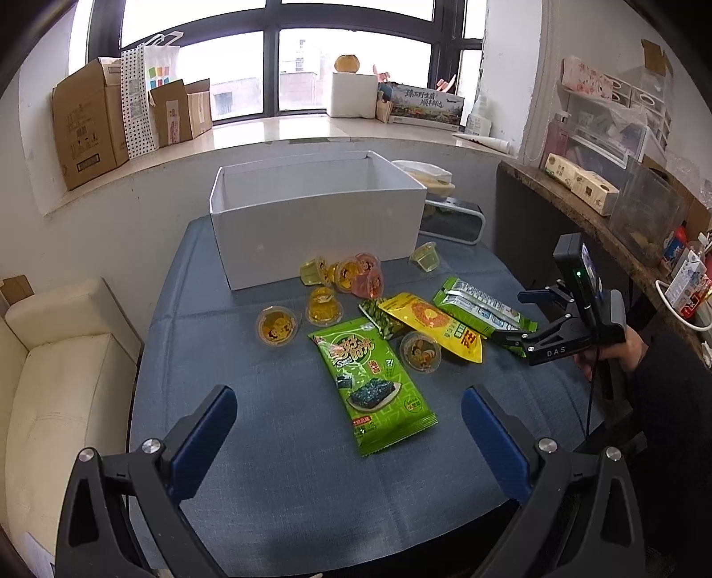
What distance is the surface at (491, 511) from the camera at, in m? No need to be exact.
0.18 meters
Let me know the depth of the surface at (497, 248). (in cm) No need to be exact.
92 centimeters
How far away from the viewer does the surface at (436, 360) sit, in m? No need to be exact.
0.26 meters
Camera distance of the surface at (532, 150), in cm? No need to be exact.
63 centimeters
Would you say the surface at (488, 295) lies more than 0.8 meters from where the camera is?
no
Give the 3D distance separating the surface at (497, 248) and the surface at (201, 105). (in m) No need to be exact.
1.18 meters
